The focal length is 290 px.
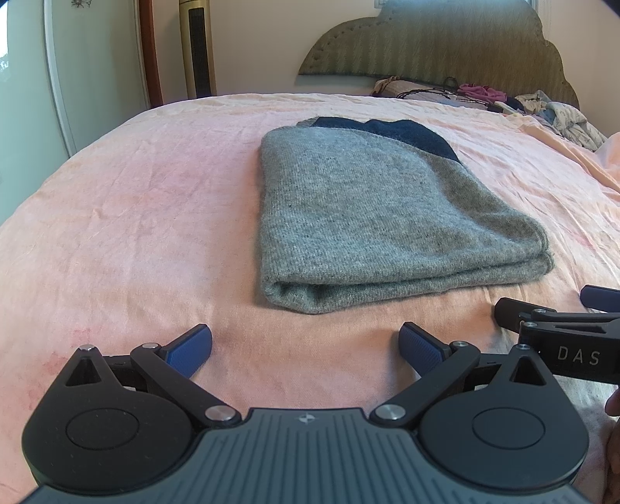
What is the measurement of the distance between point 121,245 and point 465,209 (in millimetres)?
274

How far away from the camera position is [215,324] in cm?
15.0

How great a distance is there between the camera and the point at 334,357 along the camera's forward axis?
136mm

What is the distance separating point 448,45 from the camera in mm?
1082

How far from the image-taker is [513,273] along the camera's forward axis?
0.163m

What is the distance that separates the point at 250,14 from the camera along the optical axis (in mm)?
992

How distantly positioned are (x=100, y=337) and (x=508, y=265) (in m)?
0.262

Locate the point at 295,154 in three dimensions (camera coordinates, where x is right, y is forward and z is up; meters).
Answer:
(-0.008, 0.211, 0.077)

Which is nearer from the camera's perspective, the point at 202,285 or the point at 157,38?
the point at 202,285

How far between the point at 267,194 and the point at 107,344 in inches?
5.53

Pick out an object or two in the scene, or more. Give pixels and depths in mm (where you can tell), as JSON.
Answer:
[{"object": "pink bedsheet", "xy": [128, 216], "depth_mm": 226}, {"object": "grey knit garment", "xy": [380, 216], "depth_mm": 179}, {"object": "white door", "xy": [78, 69]}]

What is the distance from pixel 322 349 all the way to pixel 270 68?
1.437 m

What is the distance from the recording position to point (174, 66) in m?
1.126

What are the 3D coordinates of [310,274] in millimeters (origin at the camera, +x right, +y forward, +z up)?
(2, 146, -9)

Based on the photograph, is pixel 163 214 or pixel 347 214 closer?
pixel 347 214

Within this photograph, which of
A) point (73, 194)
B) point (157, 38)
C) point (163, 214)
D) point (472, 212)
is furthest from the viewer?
point (157, 38)

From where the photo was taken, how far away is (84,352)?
7.5cm

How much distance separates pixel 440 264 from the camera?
15.8cm
